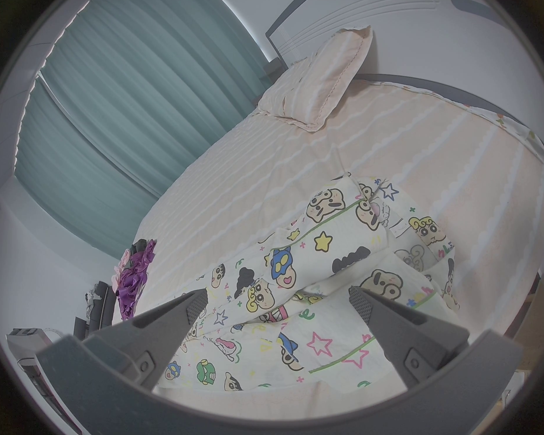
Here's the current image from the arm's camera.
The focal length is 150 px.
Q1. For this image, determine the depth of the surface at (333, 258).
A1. Approx. 15.5 cm.

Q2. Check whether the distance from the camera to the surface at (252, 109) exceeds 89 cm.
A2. Yes.

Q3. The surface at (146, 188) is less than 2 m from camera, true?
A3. Yes.

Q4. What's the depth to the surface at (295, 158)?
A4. Approx. 34.8 cm.

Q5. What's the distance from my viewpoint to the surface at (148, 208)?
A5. Approx. 149.6 cm.

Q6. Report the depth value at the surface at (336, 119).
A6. Approx. 35.2 cm.

